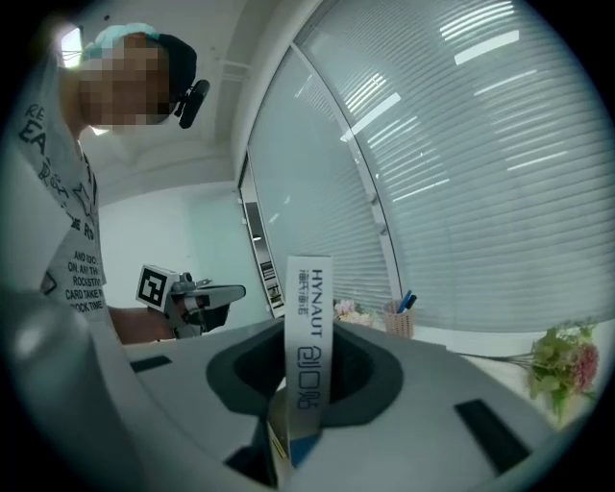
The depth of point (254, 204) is 233.4 centimeters.
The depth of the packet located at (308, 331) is 7.6 centimeters.
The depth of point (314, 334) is 7.5 centimeters.
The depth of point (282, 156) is 84.8 centimeters.
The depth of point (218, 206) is 201.6 centimeters.
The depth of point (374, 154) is 39.2 centimeters.
